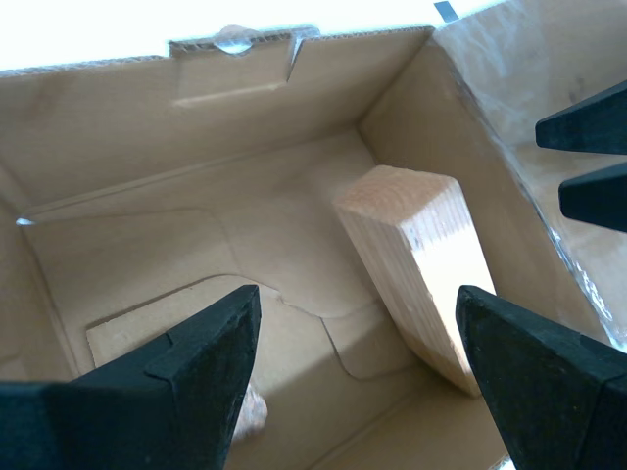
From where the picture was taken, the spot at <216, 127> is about 216 millimeters away.
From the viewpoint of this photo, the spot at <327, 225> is 270 millimeters away.
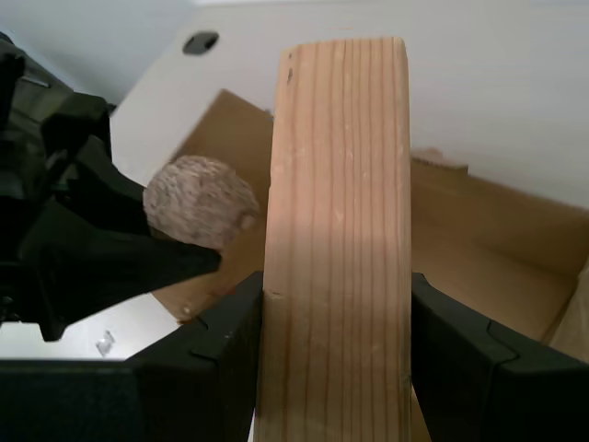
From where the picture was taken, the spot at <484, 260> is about 300 millimeters away.
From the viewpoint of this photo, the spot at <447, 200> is 270 millimeters away.
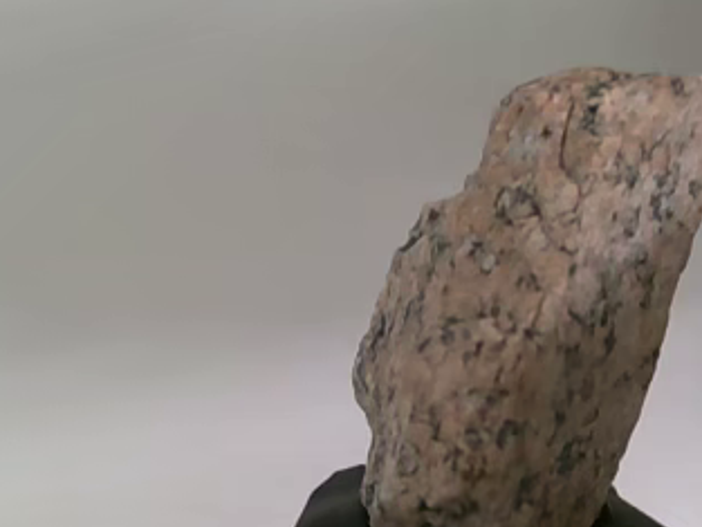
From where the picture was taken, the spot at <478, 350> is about 71 millimeters away.
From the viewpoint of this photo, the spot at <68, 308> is 193 millimeters away.
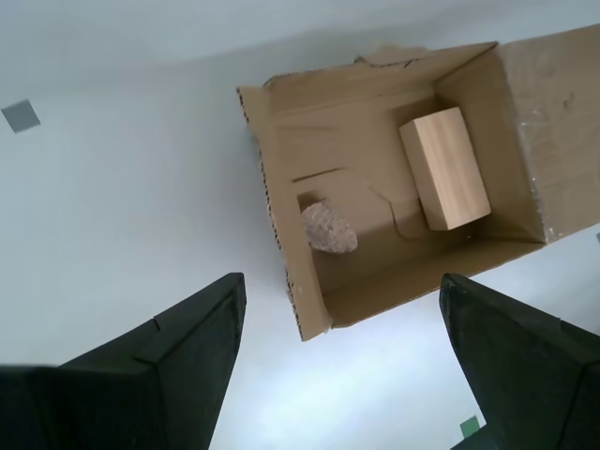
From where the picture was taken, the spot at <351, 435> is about 422 millimeters away.
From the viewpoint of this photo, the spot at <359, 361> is 425 millimeters away.
